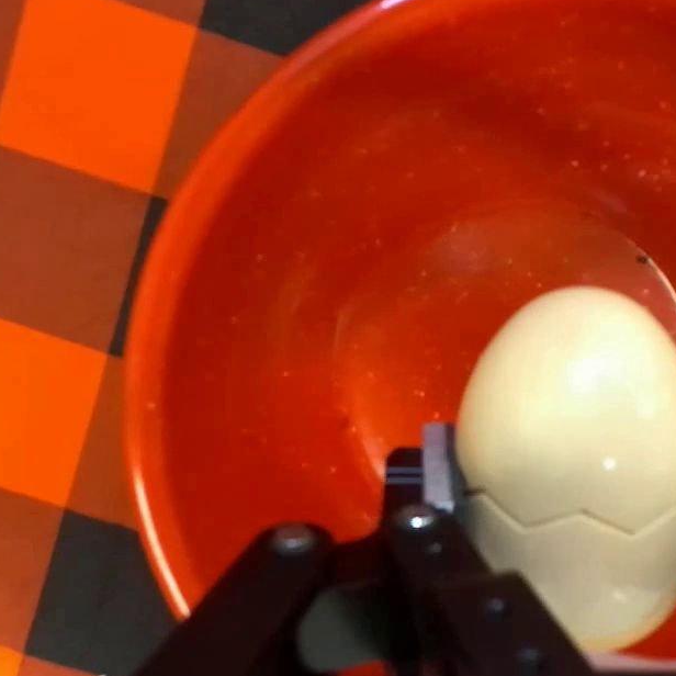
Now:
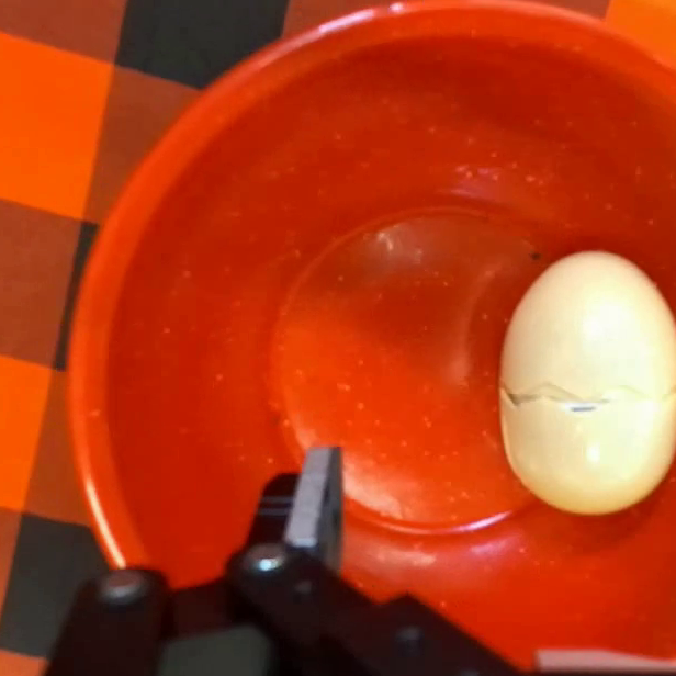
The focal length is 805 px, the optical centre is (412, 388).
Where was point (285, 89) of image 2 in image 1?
[388, 50]
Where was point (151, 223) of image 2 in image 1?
[229, 194]
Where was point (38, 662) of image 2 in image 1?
[70, 669]
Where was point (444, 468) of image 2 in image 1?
hidden
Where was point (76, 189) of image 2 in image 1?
[147, 160]
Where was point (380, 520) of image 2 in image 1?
hidden
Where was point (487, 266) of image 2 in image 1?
[588, 269]
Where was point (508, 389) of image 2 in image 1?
moved
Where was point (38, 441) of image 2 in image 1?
[86, 432]
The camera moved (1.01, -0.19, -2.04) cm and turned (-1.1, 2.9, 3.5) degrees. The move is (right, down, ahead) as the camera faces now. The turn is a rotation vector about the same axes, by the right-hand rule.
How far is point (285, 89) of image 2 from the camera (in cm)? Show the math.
In image 1: (388, 50)
Lens distortion: small
Corrected for the turn = (388, 50) rotated by (1.1, -2.9, -3.5) degrees = (325, 34)
Disparity in y = 34 - 89 = -55 px
Pixels from centre = 34 - 388 = -354 px
Depth = (focal length · move down - pixels from centre · move ahead) / disparity = (805 · (-0.19) - (-354) · (-2.04)) / (-55) = (-152.95 - 722.16) / (-55) = -875.11 / (-55) = 15.9 cm
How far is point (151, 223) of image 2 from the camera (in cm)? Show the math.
In image 1: (229, 194)
Lens distortion: small
Corrected for the turn = (229, 194) rotated by (1.1, -2.9, -3.5) degrees = (172, 188)
Disparity in y = 188 - 223 = -35 px
Pixels from centre = 188 - 388 = -200 px
Depth = (focal length · move down - pixels from centre · move ahead) / disparity = (805 · (-0.19) - (-200) · (-2.04)) / (-35) = (-152.95 - 408) / (-35) = -560.95 / (-35) = 16.0 cm
